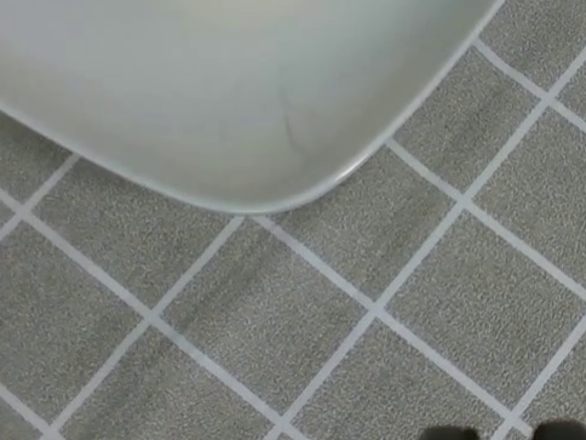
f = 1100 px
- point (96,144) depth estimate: 31.5 cm.
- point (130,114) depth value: 32.8 cm.
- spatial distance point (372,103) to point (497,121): 3.8 cm.
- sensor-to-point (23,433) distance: 31.4 cm.
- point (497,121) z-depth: 31.9 cm.
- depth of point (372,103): 31.3 cm.
